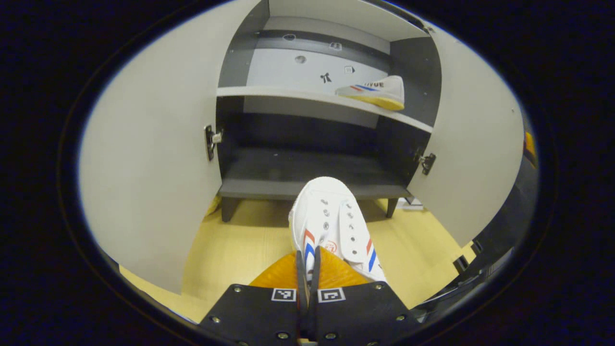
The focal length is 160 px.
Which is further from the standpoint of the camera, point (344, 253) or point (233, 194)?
point (233, 194)

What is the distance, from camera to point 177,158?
143 millimetres

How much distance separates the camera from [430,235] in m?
0.40

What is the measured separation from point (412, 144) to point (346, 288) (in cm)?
50.3

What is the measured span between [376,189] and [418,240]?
281 mm

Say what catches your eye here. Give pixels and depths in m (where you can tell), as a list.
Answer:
- matching shoe [374,91]: 0.252 m
- white shoe [331,216]

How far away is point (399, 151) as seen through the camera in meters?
0.47

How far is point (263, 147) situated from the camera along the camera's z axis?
1.824 feet

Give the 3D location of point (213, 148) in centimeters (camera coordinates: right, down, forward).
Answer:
(-17.3, -5.7, 24.3)

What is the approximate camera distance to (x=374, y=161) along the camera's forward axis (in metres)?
0.59

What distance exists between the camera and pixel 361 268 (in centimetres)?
11.1

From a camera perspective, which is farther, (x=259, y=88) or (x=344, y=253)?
(x=259, y=88)

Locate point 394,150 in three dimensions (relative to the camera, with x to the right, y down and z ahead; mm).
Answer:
(326, -106, 506)

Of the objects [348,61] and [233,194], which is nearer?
[233,194]

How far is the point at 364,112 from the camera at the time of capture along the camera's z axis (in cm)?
61.8

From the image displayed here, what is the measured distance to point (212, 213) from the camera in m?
0.37

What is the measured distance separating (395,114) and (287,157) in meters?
0.36

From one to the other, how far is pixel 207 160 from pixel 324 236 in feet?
0.76
